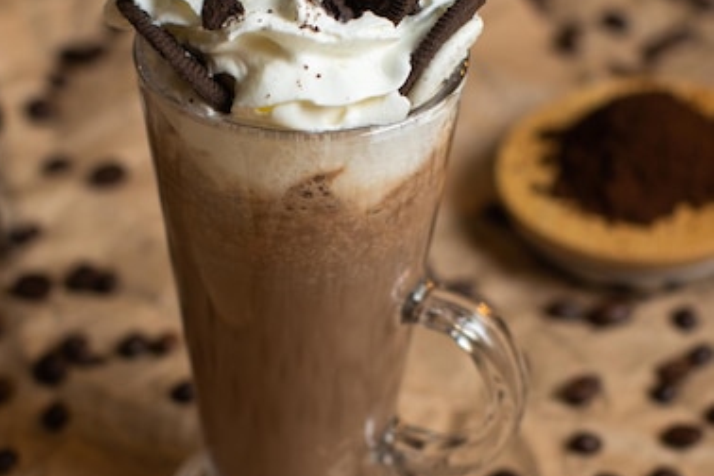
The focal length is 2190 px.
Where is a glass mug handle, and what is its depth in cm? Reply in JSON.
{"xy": [492, 374], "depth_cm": 59.9}
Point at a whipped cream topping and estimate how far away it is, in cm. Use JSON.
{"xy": [286, 14], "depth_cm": 52.1}
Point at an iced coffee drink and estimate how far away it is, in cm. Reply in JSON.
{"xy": [306, 212], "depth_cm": 54.2}
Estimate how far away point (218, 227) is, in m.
0.557
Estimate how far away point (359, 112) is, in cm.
52.5
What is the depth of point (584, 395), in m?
0.691
